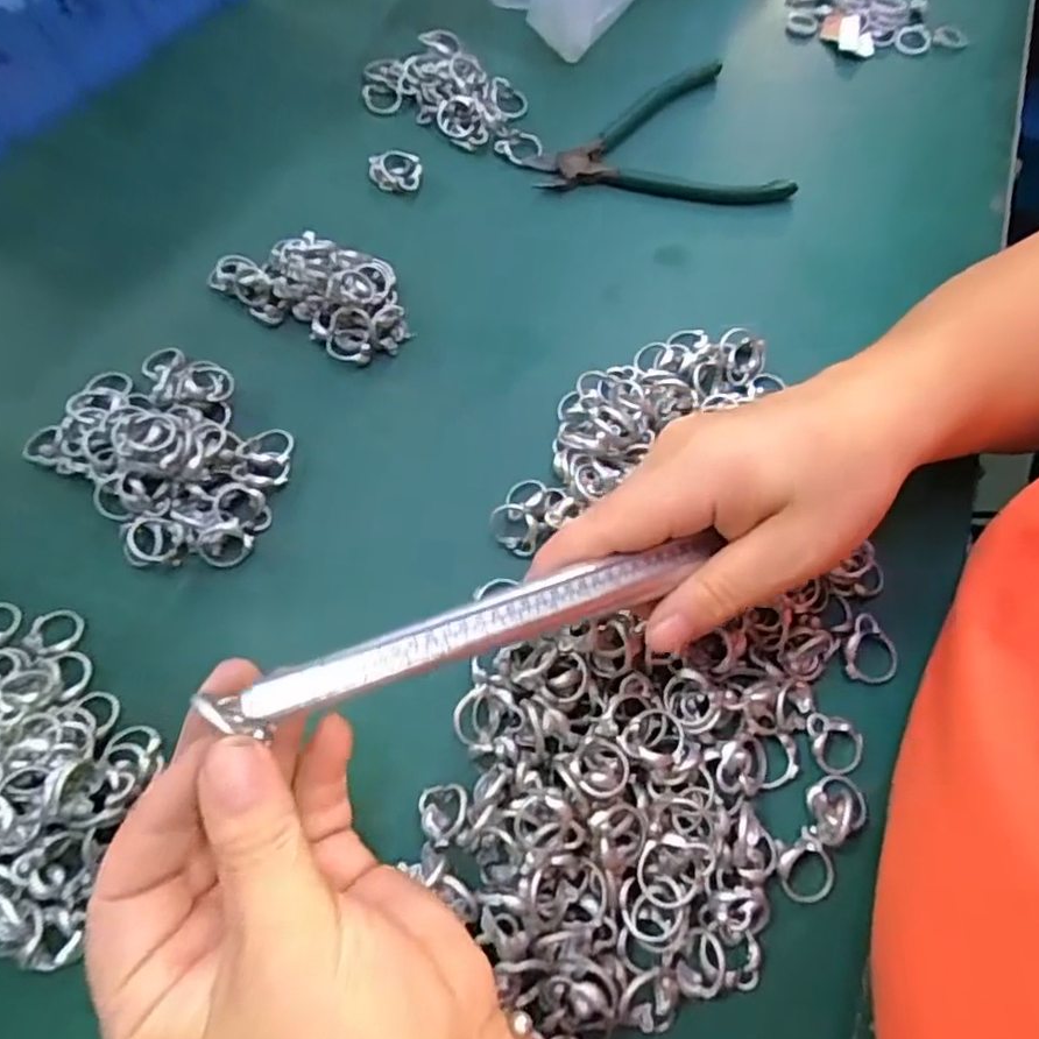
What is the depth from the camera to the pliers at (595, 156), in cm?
43.5
